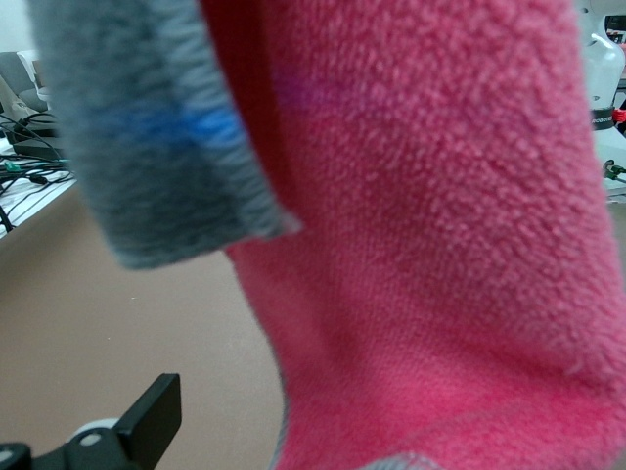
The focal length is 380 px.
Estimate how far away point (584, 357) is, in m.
0.080
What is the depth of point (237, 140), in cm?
7.4
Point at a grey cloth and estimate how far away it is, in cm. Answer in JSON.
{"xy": [163, 162], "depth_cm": 7.3}
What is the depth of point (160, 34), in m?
0.065
